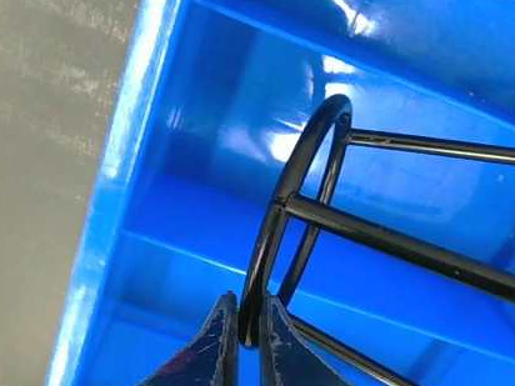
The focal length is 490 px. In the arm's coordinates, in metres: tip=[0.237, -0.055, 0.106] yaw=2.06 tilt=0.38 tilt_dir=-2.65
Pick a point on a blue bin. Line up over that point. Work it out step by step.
Blue bin: pixel (258, 25)
Where the gripper would land: (255, 188)
Error right in the picture ≈ 0.001 m
Error up in the picture ≈ 0.074 m
Picture right, in the arm's axes = (cos(yaw), sin(yaw)) = (cos(2.06), sin(2.06)) = (-0.470, 0.883)
Picture up, in the arm's axes = (-sin(yaw), cos(yaw)) = (-0.883, -0.470)
Move = error right × picture right + error up × picture up = 0.001 × (-0.470, 0.883) + 0.074 × (-0.883, -0.470) = (-0.066, -0.034) m
Goal = tip + move = (0.237, -0.055) + (-0.066, -0.034) = (0.171, -0.089) m
Distance to move = √((-0.066)² + (-0.034)²) = 0.074 m
Lined up before moving (within 0.02 m)? 0.074 ≥ 0.02, so no
